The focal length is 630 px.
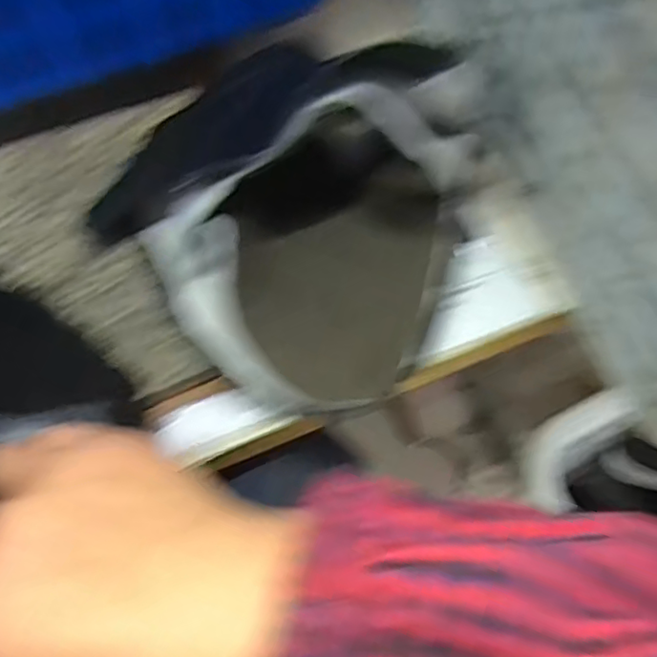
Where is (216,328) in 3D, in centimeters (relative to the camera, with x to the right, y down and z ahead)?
(-7.5, 0.0, 42.2)

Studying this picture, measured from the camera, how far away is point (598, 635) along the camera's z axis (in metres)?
0.165

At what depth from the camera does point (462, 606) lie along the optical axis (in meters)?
0.164

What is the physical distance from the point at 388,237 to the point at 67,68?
26.3cm

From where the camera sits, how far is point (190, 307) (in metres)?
0.435

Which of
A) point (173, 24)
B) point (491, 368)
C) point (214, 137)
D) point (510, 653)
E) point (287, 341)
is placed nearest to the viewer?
point (510, 653)

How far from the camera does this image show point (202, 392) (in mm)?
435

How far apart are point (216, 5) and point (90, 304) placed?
242 mm

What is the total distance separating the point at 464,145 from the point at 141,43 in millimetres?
251

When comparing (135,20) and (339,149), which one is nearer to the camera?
(135,20)

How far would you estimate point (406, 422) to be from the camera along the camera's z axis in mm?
1183

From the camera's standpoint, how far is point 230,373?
0.421 m

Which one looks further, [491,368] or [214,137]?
[491,368]

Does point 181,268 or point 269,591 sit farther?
point 181,268

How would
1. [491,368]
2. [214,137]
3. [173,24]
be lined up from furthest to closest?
[491,368]
[214,137]
[173,24]

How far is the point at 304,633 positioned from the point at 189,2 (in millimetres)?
445

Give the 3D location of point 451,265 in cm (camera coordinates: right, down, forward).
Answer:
(9.6, -4.9, 49.5)

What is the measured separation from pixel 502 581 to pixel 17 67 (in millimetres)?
469

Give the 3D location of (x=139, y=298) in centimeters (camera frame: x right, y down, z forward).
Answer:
(-13.7, -2.2, 45.6)

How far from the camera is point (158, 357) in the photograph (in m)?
0.429

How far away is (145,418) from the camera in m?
0.430

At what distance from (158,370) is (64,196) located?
0.599 feet

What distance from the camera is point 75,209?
1.626 ft
